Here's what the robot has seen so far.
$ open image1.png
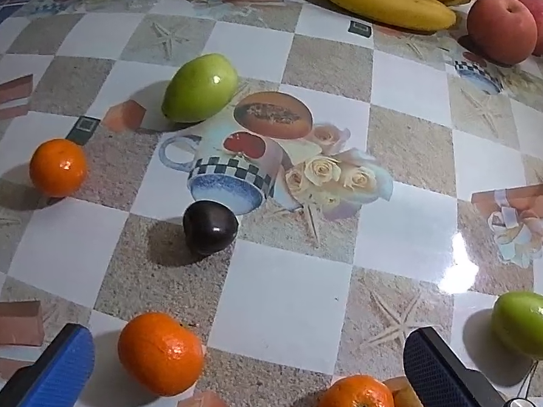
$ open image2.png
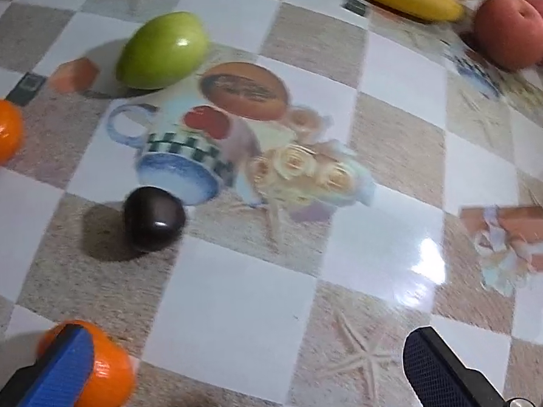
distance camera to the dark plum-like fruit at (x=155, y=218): 155 mm
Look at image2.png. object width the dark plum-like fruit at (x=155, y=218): 28 mm
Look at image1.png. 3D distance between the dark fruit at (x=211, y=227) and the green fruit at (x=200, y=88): 91 mm
